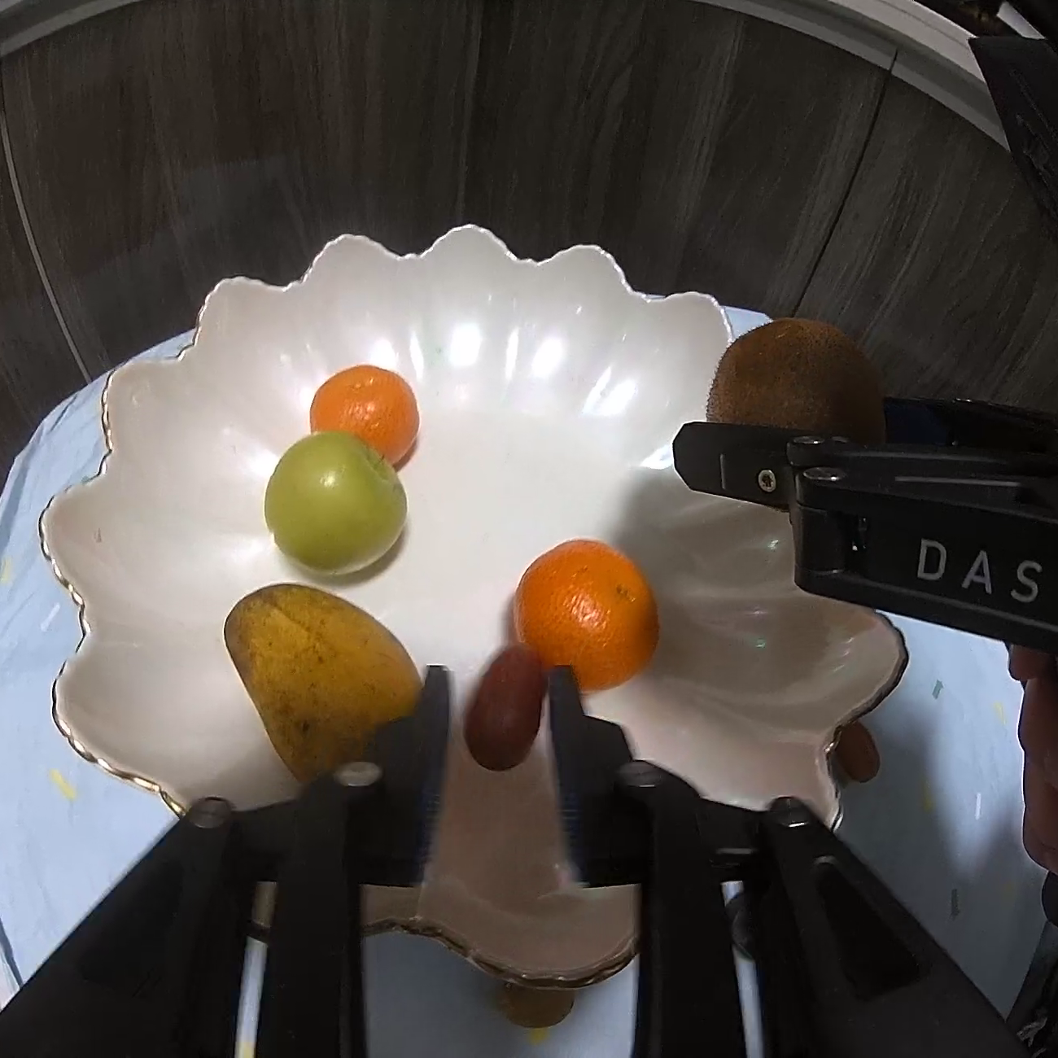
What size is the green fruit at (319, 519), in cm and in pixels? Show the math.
True size ≈ 4.4 cm
Endpoints: (287, 555), (378, 454)
Size in the image = √((378 − 287)² + (555 − 454)²) = 136 px
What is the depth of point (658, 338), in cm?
21.5
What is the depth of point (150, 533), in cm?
14.2
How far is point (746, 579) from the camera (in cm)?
17.7
